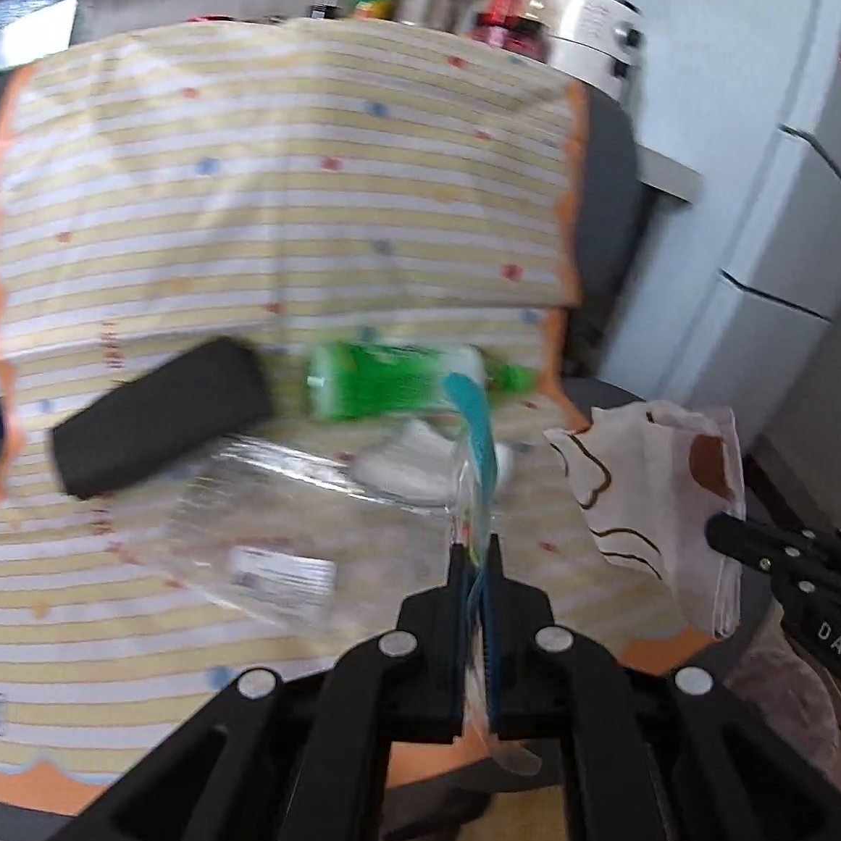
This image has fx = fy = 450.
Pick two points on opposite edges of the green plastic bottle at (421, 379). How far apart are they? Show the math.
Physical span ~ 5.6 cm
Edges: (421, 346), (421, 412)
Span in the image = 412 - 346 = 66 px
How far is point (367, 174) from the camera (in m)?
0.29
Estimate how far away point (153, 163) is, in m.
0.22
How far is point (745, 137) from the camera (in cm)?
45.2
